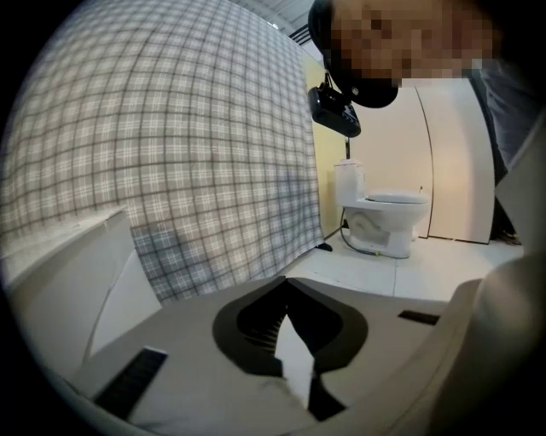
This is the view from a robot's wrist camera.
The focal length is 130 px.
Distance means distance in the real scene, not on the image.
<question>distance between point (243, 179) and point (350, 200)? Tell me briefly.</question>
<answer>Point (243, 179) and point (350, 200) are 677 mm apart.</answer>
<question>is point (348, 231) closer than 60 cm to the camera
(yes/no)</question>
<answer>No.</answer>
